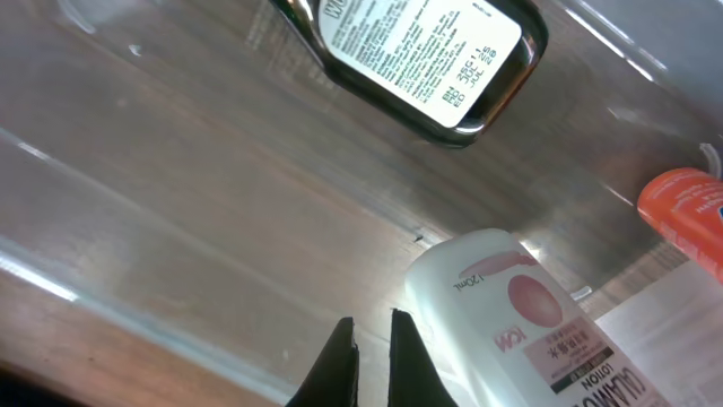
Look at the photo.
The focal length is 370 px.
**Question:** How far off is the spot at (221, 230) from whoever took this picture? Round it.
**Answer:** 8 inches.

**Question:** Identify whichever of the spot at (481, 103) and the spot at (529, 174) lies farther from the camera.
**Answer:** The spot at (529, 174).

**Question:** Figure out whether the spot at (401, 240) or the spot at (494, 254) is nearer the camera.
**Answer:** The spot at (494, 254).

